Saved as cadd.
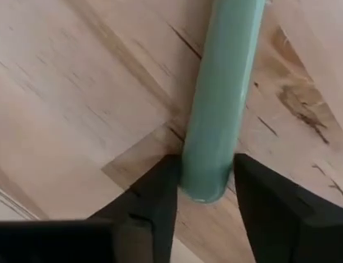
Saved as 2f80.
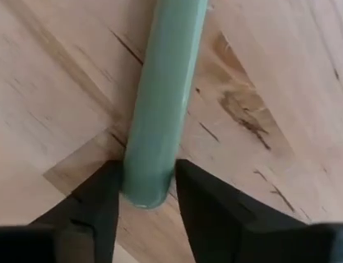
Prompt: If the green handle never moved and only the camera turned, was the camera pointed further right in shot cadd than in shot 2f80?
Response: no

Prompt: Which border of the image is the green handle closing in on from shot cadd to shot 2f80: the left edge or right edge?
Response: left edge

